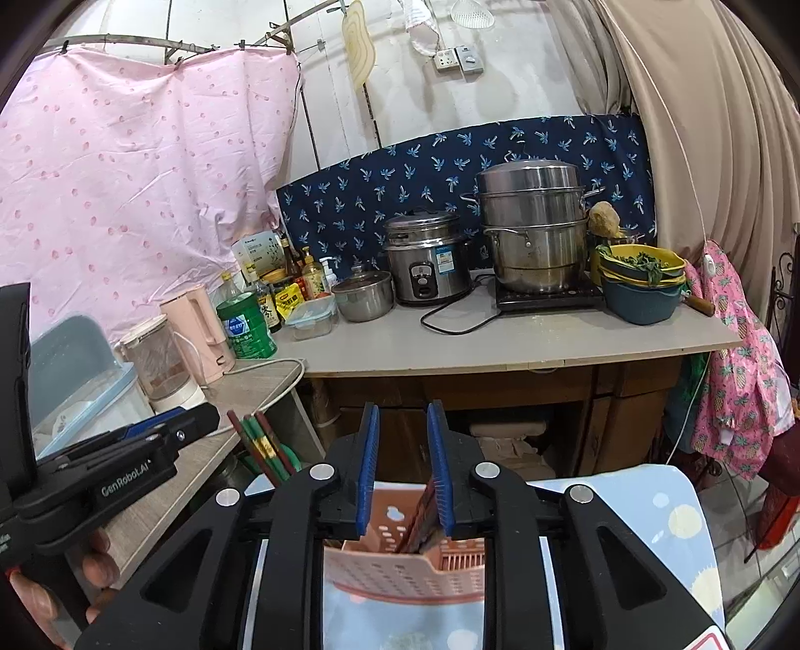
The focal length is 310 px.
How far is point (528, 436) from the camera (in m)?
1.030
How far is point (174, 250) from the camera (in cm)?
69.8
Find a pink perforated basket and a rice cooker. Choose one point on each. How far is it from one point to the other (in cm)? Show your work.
Pink perforated basket: pixel (448, 574), depth: about 18.9 cm
Rice cooker: pixel (426, 244), depth: about 82.0 cm
Gap in the image plane: about 43.7 cm
Depth gap = 82.0 - 18.9 = 63.1 cm
Straight-line distance = sqrt(gap in the image plane^2 + depth gap^2) = sqrt(43.7^2 + 63.1^2) = 76.8 cm
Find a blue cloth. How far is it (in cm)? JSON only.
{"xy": [337, 208], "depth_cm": 112.0}
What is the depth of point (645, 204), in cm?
69.4
